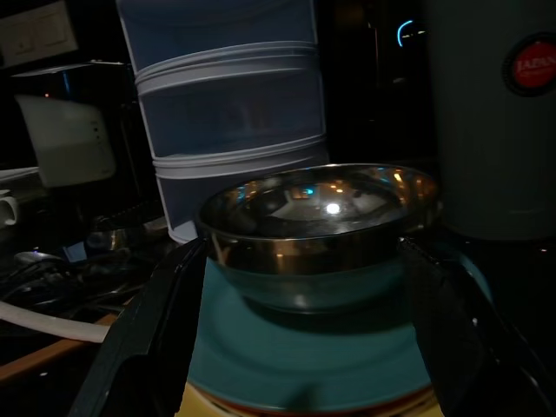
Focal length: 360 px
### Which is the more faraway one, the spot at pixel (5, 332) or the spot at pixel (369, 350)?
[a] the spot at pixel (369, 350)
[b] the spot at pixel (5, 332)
b

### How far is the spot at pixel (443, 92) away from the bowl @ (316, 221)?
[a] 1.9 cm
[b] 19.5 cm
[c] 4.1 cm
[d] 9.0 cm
b

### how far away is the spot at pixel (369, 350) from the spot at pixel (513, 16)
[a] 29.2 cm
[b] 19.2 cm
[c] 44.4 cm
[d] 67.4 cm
a

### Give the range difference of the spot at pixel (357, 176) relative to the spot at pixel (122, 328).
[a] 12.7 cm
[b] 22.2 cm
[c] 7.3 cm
b

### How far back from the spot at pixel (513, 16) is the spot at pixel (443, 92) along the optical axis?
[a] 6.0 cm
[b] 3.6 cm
a

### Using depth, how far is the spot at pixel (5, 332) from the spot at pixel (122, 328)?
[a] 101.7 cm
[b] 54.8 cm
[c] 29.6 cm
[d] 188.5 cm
c

